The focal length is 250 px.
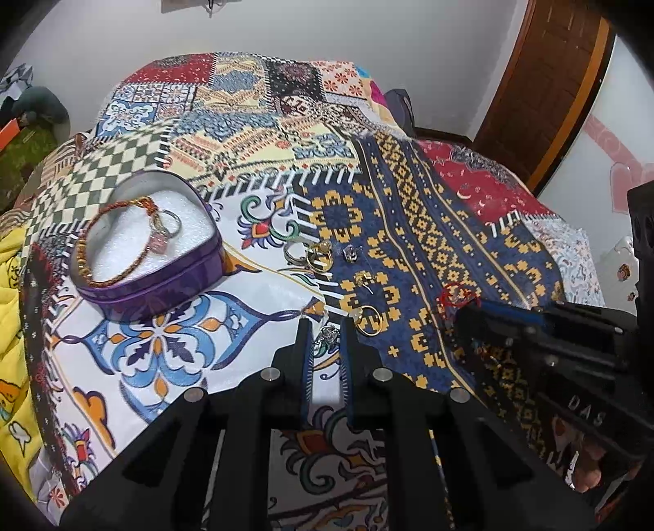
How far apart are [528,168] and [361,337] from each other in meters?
1.901

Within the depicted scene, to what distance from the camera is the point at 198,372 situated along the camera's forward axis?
4.07 inches

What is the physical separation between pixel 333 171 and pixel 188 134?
0.143 metres

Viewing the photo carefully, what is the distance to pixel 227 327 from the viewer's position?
12.2 centimetres

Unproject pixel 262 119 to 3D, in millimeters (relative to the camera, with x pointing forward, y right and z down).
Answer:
(223, -68, -148)

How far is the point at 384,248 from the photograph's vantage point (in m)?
0.185

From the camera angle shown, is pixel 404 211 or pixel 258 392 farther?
pixel 404 211

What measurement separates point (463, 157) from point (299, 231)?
0.710ft

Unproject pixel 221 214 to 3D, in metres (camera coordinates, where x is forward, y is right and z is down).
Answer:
(0.173, -0.079, -0.037)

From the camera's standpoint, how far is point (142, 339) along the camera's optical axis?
0.105m

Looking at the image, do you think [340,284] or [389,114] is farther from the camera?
[389,114]

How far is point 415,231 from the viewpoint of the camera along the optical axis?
0.663 ft

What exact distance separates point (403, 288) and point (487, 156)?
6.863ft

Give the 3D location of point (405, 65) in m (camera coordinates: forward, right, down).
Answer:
(1.179, 0.492, -1.260)

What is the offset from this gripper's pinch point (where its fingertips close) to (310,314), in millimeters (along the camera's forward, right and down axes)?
(7, -10, -6)

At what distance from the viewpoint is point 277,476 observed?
0.269 ft

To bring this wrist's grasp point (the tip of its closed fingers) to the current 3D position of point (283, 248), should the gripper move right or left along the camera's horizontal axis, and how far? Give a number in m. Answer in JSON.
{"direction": "left", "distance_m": 0.030}

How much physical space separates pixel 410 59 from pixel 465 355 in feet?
5.700

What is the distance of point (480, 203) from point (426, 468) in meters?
0.228

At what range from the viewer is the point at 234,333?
0.397 feet

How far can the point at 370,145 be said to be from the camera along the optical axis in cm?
22.0

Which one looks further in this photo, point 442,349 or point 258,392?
point 442,349

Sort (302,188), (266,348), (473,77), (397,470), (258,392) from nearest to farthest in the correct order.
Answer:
(397,470) < (258,392) < (266,348) < (302,188) < (473,77)

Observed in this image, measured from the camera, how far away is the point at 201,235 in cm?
12.7

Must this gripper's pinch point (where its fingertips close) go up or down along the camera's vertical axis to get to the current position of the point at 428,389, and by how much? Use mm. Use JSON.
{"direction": "down", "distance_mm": 39}

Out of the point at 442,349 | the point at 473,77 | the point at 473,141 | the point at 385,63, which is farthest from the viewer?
the point at 473,141

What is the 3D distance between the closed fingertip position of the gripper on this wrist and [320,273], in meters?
0.041
